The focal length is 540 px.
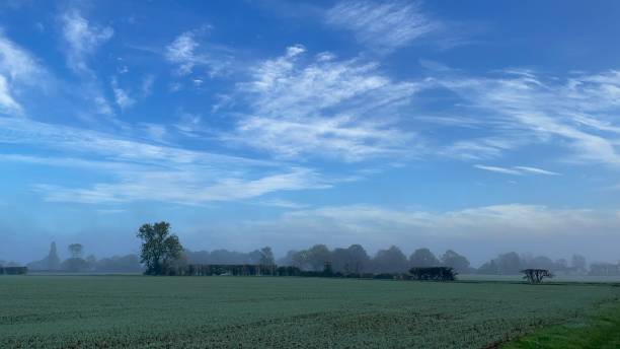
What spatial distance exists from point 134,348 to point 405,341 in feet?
37.9

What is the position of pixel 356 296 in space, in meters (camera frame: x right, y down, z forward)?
(5.00, 13.24, 58.72)

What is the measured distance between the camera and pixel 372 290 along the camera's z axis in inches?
2916

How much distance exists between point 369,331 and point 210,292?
4089 centimetres

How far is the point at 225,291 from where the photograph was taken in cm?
6875

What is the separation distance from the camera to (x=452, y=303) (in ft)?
156

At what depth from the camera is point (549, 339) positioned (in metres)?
25.2

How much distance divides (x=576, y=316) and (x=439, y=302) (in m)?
13.7

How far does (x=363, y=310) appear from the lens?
129 ft

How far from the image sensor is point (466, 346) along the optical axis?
74.4 ft

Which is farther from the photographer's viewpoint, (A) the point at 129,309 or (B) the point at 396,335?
(A) the point at 129,309

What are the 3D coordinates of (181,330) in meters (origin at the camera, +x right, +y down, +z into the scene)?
(-6.37, 7.73, 26.92)

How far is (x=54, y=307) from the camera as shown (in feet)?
132

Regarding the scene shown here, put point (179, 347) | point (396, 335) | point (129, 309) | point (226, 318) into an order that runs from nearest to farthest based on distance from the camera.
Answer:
1. point (179, 347)
2. point (396, 335)
3. point (226, 318)
4. point (129, 309)

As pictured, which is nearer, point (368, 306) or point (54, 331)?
point (54, 331)

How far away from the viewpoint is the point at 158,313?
1419 inches

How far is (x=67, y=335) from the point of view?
81.8ft

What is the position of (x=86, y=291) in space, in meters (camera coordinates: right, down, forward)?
(-26.69, 13.98, 64.69)

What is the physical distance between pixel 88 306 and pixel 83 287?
37325 mm

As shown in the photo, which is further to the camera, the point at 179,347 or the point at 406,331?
the point at 406,331

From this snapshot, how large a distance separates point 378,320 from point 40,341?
1884cm

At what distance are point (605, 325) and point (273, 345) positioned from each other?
67.5 feet

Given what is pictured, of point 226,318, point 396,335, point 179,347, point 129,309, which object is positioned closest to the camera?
point 179,347
